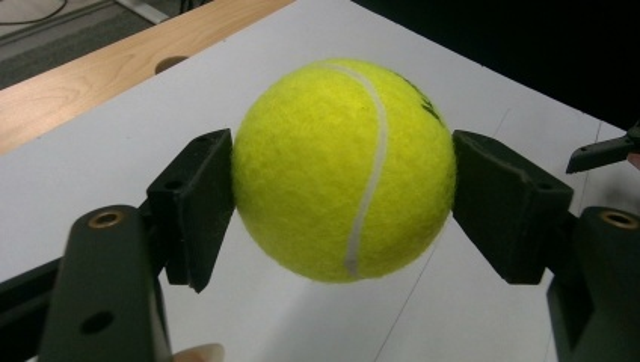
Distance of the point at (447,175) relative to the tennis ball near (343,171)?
About 2.9 centimeters apart.
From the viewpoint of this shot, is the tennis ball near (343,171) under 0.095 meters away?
yes
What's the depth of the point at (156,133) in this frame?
The depth is 27.7 centimeters.
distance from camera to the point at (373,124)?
6.7 centimeters.
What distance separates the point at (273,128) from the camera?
It's roughly 7.1 centimeters from the lens.
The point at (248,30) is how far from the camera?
The point at (248,30) sits about 38.7 centimeters away.
